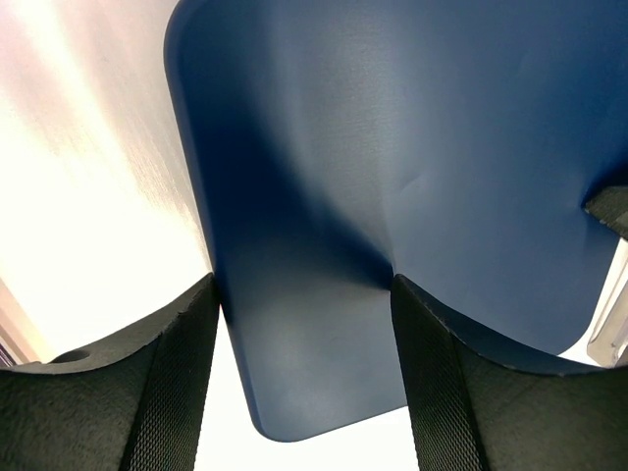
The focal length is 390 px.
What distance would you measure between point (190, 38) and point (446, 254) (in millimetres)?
114

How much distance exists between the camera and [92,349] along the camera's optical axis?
0.257 feet

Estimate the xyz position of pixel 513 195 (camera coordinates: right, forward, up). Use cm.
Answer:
(7.6, 14.6, 1.6)

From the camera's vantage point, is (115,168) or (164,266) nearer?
(115,168)

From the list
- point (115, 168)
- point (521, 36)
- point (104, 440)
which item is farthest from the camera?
point (115, 168)

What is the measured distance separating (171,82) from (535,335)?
19.5 cm

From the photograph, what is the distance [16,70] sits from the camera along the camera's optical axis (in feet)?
0.450

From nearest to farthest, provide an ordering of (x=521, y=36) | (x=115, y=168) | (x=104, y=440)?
(x=104, y=440)
(x=521, y=36)
(x=115, y=168)

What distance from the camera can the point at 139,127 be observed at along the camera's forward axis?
6.17 inches

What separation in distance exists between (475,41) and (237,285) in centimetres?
10.8

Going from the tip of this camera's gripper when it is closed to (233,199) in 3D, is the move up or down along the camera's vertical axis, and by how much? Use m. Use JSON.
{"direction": "up", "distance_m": 0.030}

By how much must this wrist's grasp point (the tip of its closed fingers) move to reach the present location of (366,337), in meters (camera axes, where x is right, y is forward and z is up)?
(0.025, 0.010, -0.023)

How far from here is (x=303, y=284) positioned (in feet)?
0.459

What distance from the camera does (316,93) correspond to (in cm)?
11.0

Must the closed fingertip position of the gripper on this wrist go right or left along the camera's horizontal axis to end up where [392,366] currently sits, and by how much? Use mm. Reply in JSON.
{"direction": "right", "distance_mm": 38}

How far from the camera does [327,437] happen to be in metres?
0.282

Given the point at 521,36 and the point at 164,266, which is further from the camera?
the point at 164,266

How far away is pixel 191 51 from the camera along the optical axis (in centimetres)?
9.7

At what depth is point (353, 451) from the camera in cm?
30.1

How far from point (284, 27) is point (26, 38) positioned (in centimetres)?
10.0

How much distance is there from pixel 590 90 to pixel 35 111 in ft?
0.667

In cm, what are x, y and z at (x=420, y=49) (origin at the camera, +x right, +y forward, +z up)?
(3.1, 11.2, 5.5)

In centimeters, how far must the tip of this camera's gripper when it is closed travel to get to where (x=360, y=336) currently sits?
3.3

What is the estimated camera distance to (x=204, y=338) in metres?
0.118

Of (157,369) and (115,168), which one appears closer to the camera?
(157,369)

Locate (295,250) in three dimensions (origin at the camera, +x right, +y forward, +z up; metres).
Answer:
(-0.007, 0.133, -0.004)

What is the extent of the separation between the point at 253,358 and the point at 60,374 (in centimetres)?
10.4
